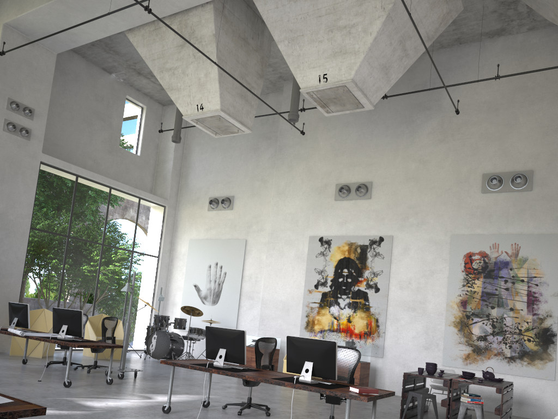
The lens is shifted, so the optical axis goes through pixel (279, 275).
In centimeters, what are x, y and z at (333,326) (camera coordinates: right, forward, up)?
(142, 1239, -130)

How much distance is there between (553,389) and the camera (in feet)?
31.8

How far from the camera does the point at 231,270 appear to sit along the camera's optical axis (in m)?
14.9

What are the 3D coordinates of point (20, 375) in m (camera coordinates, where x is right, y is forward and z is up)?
(-4.65, 8.61, -1.79)

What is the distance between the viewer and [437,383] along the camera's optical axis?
10.1 meters

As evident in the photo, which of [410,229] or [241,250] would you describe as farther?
[241,250]

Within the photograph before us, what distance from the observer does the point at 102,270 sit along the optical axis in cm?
3224

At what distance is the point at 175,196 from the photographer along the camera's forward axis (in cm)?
1649

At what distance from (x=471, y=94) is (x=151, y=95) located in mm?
10272

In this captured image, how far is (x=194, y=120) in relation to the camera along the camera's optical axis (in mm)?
10934

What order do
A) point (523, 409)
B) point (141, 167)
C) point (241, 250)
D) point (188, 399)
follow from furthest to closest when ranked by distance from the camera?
point (141, 167)
point (241, 250)
point (523, 409)
point (188, 399)

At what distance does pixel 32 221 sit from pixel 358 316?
960 inches

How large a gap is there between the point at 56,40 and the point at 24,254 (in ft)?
17.7

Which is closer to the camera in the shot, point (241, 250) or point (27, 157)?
point (27, 157)

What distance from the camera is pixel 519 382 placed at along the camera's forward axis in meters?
10.0

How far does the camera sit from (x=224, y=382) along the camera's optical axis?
1044 centimetres

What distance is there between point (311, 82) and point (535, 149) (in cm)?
523

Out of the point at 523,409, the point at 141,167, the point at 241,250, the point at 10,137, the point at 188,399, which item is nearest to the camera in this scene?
the point at 188,399

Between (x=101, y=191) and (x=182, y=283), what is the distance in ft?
69.3

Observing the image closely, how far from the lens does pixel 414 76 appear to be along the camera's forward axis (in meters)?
12.2

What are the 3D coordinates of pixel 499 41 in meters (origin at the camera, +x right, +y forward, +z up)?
(5.15, 11.19, 5.48)

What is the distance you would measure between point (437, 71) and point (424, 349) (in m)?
5.98

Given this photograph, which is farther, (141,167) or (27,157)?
(141,167)
